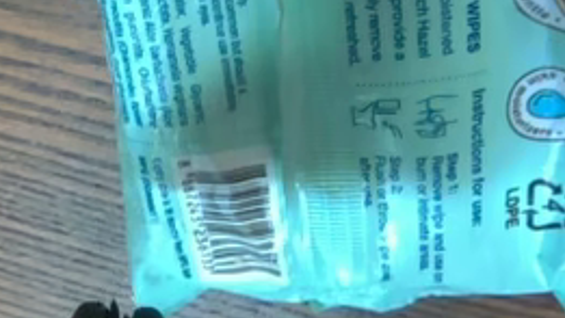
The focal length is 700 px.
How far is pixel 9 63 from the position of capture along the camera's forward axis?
0.125 meters

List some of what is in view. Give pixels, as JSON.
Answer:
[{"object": "teal plastic tissue pack", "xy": [371, 3]}]

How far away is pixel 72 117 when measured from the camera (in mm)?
129

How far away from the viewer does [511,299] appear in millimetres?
141

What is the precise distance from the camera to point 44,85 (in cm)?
12.7

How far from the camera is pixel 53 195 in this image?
137 millimetres

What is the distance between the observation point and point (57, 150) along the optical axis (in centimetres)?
13.3

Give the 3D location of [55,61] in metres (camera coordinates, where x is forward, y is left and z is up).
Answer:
(0.124, 0.042, 0.018)

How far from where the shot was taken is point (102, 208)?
138 millimetres

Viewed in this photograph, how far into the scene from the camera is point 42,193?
5.39 inches
